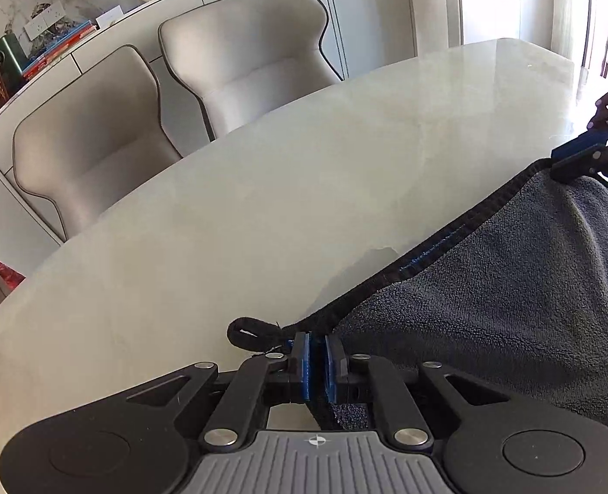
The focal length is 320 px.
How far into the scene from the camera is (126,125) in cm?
67.6

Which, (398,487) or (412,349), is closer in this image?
(398,487)

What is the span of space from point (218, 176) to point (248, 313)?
15.9cm

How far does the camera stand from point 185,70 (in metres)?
0.68

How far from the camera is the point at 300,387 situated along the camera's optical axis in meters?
0.09

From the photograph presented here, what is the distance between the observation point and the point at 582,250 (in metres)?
0.16

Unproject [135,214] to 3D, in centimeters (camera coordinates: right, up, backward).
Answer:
(-18.0, 3.6, -30.8)

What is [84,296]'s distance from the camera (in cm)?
25.7

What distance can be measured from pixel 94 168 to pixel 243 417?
0.87 meters

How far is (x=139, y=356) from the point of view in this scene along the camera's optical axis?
0.676 ft

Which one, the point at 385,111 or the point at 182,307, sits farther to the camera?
the point at 385,111

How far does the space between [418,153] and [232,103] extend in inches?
27.23

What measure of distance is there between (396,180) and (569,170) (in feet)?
0.52

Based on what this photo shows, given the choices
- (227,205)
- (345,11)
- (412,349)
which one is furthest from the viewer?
(345,11)

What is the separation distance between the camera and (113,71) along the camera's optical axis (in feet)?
1.97

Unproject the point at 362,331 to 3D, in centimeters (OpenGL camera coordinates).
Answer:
(3.2, -4.6, -16.9)

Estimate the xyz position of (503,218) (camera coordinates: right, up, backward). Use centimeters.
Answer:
(14.5, 2.2, -20.0)

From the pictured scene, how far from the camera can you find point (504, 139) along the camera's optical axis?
0.25 meters

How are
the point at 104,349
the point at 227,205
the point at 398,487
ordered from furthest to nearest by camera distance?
1. the point at 227,205
2. the point at 104,349
3. the point at 398,487

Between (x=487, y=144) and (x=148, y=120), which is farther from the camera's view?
(x=148, y=120)

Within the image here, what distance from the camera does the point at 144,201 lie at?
0.32 metres

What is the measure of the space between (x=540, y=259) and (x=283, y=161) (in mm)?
235

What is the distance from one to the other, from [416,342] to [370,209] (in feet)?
0.37
